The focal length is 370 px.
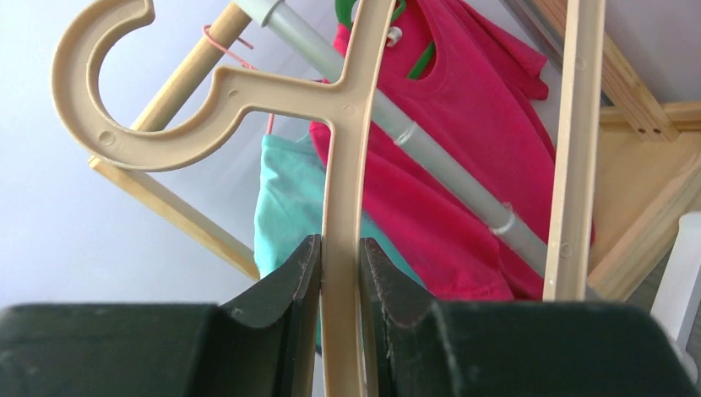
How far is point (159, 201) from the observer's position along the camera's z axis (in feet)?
1.330

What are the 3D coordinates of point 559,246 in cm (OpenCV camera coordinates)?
(9.1, 2.1, 15.9)

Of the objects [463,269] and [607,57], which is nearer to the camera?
[463,269]

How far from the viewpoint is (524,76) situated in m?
0.579

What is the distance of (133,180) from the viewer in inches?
15.59

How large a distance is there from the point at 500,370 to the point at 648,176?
64.3cm

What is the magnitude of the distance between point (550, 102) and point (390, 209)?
1.508 feet

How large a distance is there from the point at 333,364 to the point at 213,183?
467 millimetres

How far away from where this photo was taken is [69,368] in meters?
0.030

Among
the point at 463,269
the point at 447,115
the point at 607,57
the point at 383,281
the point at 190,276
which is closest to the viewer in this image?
the point at 383,281

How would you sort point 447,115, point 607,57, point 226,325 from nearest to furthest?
1. point 226,325
2. point 447,115
3. point 607,57

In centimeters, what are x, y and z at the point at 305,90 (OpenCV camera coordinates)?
(-1.9, -4.6, 15.7)

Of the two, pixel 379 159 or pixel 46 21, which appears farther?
pixel 46 21

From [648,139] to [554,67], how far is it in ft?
0.595

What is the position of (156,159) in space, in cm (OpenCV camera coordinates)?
(-8.5, -1.7, 15.8)

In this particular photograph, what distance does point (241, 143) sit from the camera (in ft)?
1.773

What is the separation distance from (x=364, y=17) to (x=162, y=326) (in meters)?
0.148

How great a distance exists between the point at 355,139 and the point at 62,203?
1.786 feet

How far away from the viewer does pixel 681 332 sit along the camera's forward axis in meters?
0.368

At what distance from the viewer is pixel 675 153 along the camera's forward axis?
0.512 meters

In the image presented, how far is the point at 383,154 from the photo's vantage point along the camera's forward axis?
340 millimetres

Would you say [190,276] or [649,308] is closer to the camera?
[649,308]

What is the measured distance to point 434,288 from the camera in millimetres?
343
